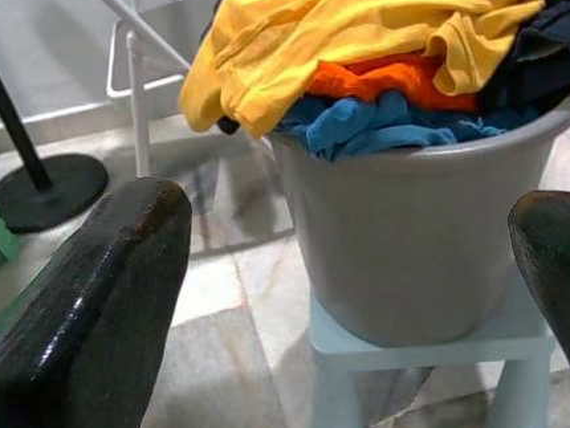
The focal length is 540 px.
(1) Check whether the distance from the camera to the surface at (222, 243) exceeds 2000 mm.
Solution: no
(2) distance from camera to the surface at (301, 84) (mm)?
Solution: 373 mm
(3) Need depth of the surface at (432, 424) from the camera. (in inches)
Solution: 33.4 in
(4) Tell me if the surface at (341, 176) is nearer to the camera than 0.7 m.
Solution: yes
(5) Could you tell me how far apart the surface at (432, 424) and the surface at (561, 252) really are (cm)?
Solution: 85.2 cm
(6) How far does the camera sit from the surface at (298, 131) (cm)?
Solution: 37.4 cm
